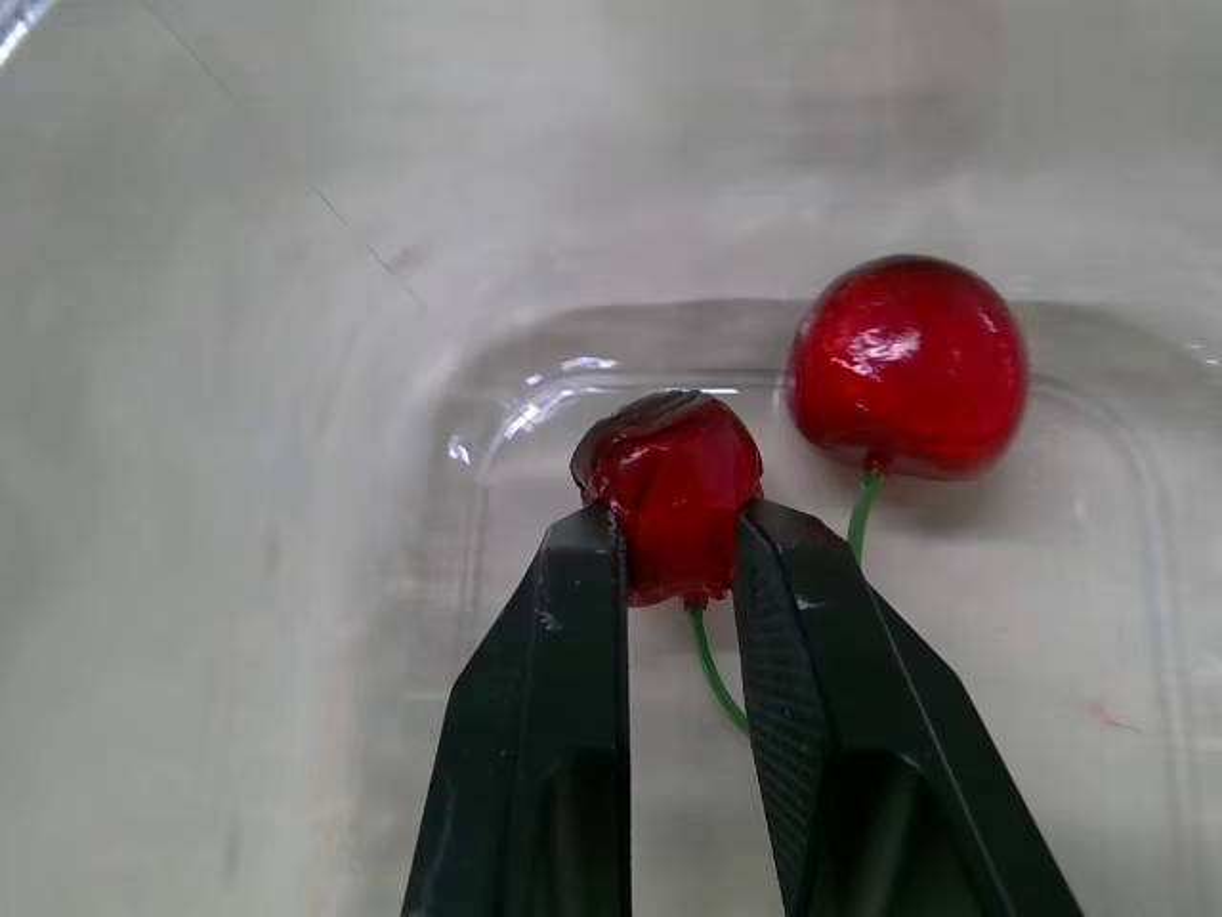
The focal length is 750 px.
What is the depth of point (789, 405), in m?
0.11
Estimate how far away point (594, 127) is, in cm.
13.1
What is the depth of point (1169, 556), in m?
0.10
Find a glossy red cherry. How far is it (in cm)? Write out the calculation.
Location: (673, 463)
Opposite edges: (637, 402), (725, 593)
Size in pixels = sqrt((725 - 637)^2 + (593 - 402)^2) = 210 px
Physical size ≈ 2.8 cm
Distance from the camera = focal length * physical size / size in pixels = 750 * 2.8 / 210 = 10.0 cm
